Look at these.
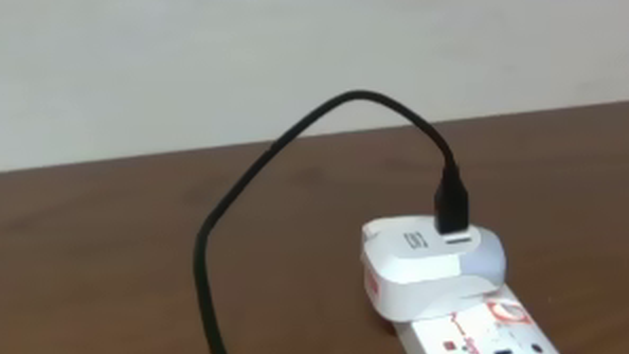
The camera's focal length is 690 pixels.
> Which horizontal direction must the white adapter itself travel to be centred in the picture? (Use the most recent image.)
Left
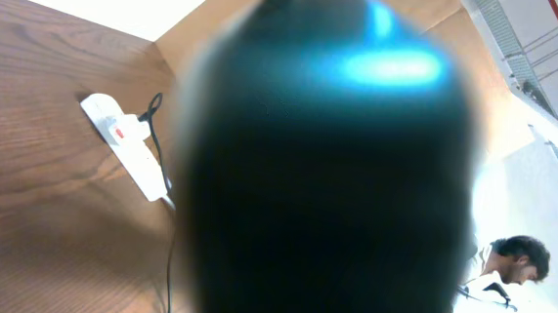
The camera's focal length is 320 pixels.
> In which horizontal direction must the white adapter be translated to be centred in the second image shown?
Right
